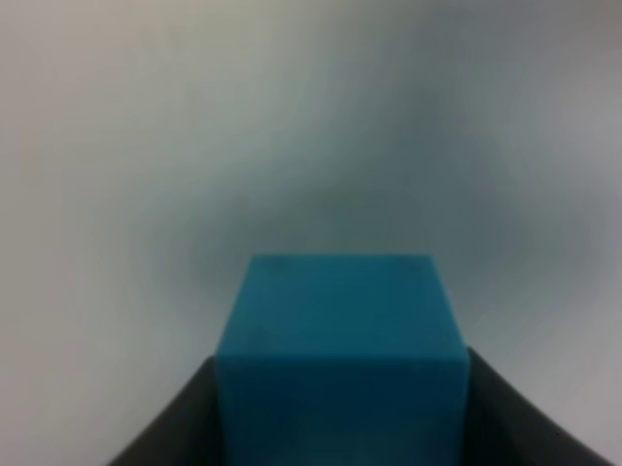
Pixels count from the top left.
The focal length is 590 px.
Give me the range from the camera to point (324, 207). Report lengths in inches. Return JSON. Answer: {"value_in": 7.5}
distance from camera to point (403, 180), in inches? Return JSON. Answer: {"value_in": 7.5}
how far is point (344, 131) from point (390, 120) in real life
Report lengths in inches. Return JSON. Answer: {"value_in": 0.6}
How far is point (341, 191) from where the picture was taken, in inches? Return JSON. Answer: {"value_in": 7.5}
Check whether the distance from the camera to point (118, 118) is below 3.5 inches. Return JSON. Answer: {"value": false}
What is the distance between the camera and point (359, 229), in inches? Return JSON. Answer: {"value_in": 7.7}
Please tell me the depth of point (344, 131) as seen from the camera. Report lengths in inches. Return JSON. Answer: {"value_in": 7.1}
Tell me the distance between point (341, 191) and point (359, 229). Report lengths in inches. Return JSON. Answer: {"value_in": 0.6}
